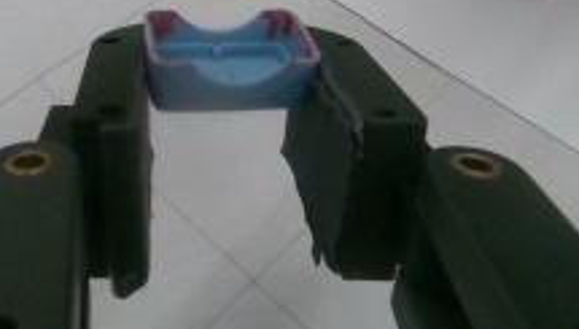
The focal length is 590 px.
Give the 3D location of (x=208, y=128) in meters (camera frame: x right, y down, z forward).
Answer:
(-0.024, -0.011, 0.172)

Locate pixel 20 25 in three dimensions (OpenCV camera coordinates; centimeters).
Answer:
(-9.1, -4.7, 18.5)

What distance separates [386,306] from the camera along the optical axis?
15.1 cm

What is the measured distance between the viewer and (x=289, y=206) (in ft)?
0.531

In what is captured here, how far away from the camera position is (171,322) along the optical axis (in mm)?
140

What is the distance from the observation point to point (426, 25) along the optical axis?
0.205m

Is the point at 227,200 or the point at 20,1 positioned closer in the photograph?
the point at 227,200

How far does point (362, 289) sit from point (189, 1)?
0.368ft

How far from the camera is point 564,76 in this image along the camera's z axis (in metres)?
0.199

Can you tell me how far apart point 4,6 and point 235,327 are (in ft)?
0.444

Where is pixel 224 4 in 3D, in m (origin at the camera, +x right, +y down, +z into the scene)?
(-0.023, -0.056, 0.200)

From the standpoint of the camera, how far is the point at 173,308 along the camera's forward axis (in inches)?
5.60

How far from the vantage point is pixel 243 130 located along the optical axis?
173mm

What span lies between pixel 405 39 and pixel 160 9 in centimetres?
8.3

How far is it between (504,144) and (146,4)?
0.122m

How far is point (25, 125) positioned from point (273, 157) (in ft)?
0.243

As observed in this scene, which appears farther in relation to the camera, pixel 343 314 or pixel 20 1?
pixel 20 1

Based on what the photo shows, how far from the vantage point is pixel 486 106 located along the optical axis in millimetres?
189

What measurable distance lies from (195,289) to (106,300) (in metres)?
0.022

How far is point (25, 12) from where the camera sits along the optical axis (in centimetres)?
18.8

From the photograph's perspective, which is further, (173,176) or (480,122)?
(480,122)
